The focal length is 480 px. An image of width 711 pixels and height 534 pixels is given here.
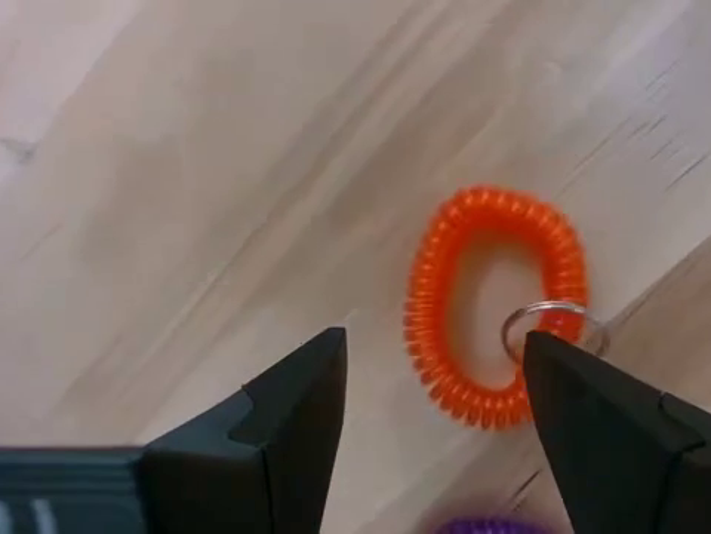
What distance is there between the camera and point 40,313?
0.454 feet

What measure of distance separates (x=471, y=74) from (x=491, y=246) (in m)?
0.041

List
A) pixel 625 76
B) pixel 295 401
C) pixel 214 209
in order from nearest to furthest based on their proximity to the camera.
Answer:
pixel 295 401 → pixel 625 76 → pixel 214 209

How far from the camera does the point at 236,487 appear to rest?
4.9cm

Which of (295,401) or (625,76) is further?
(625,76)

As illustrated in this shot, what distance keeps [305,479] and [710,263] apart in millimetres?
106

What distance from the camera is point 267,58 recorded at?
11.6 centimetres

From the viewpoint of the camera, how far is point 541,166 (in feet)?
0.365

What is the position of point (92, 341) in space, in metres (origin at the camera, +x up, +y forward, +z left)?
(-0.021, 0.138, 0.072)

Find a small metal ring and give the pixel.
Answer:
[545,321]

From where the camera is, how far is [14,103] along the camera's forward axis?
12.8 cm

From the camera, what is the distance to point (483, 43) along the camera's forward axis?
0.108m

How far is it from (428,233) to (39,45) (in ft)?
0.344

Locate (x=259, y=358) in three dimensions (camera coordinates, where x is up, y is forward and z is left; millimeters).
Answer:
(-25, 132, 25)

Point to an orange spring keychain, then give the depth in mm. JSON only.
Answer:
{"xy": [493, 303], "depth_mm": 119}

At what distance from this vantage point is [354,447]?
13.3 centimetres

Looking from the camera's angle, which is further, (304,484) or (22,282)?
(22,282)

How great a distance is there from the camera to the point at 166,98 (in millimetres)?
122

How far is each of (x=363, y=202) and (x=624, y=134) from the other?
6.4 cm
